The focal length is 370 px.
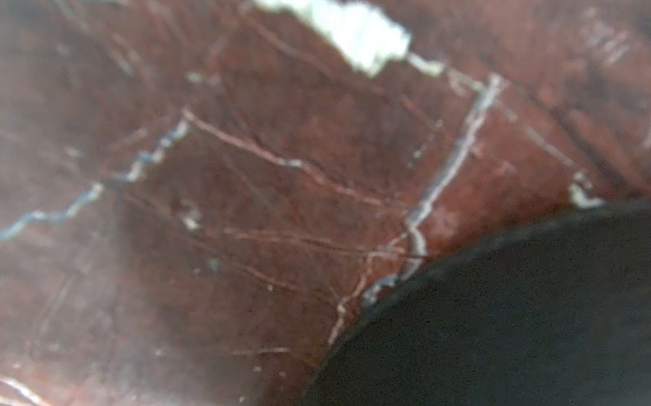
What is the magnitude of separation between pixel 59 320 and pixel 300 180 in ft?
0.166

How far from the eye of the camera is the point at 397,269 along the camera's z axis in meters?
0.066

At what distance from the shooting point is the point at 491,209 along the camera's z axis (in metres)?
0.062

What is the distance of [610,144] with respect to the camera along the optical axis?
0.192ft

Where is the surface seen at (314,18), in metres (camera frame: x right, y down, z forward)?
(-0.001, -0.020, 0.046)

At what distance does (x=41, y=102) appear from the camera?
47 mm

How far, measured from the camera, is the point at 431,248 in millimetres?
64

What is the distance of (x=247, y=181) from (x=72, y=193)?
0.025 m

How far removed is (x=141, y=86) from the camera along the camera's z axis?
4.7 centimetres

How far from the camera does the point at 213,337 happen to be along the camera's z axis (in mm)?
69

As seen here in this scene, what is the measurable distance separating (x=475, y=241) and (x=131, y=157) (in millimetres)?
55

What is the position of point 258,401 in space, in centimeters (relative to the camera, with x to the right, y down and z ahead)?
(-1.5, 4.3, 8.0)

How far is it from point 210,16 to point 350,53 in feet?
0.056

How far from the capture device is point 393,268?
0.215ft
